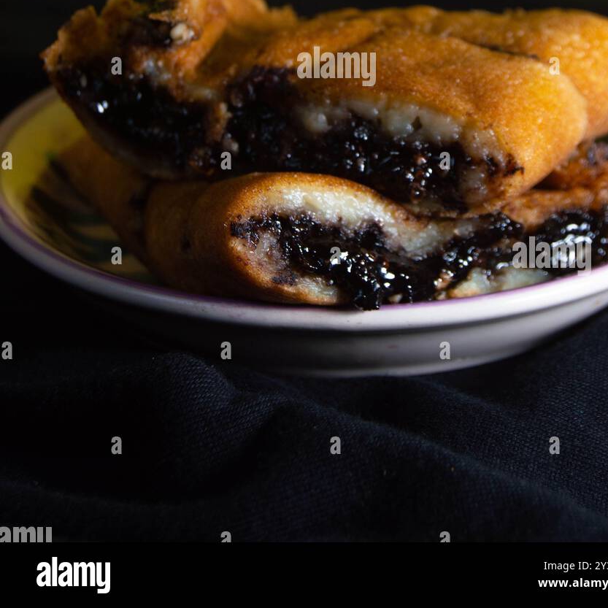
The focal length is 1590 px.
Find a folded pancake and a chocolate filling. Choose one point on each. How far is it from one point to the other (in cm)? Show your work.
Folded pancake: pixel (361, 231), depth ≈ 34.7 cm
Chocolate filling: pixel (269, 134), depth ≈ 36.5 cm
Gap in the image plane ≈ 2.9 cm
Depth gap = 36.5 - 34.7 = 1.8 cm
Total distance = √(gap in the image plane² + depth gap²) = √(2.9² + 1.8²) = 3.4 cm
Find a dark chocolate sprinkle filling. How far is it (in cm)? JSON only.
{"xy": [416, 275], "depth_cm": 34.7}
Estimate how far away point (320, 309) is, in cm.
33.7
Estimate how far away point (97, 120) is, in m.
0.377
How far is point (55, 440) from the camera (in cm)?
34.1
